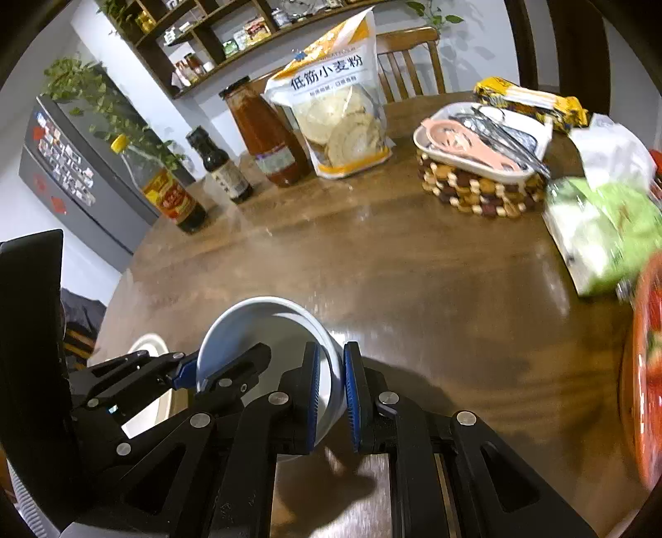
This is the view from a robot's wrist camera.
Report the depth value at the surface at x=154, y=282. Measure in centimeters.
41.7
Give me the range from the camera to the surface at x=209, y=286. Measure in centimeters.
32.9
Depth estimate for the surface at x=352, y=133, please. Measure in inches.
10.8
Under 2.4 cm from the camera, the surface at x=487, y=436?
no
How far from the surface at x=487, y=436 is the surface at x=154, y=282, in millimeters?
534
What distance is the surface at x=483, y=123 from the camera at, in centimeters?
20.8
